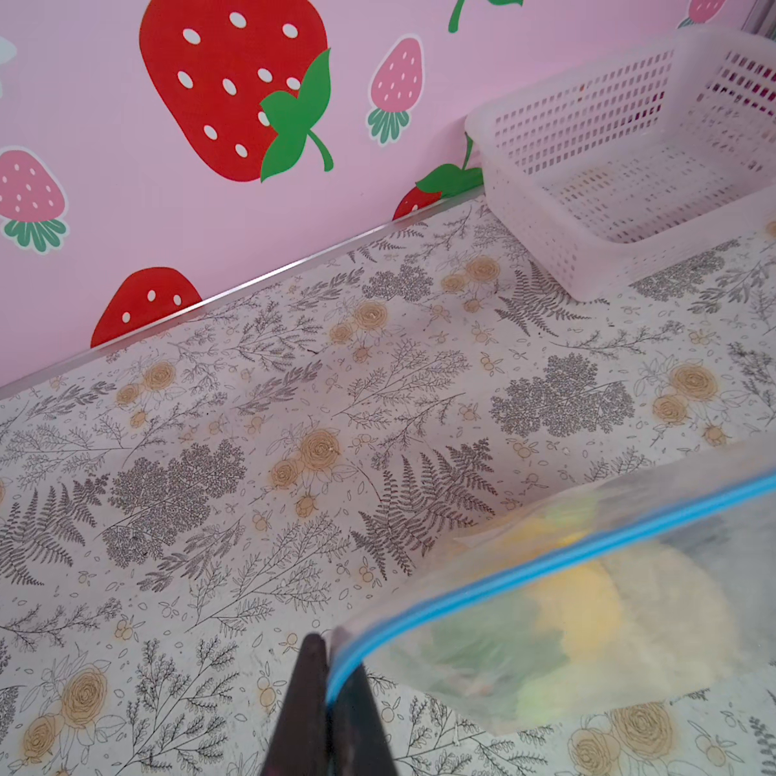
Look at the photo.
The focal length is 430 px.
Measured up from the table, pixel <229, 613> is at 0.0 cm.
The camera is 39.5 cm above the table.
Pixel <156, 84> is 21.7 cm above the table.
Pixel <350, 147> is 9.8 cm above the table.
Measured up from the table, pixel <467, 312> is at 0.0 cm.
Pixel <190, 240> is 6.7 cm above the table.
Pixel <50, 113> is 22.5 cm above the table.
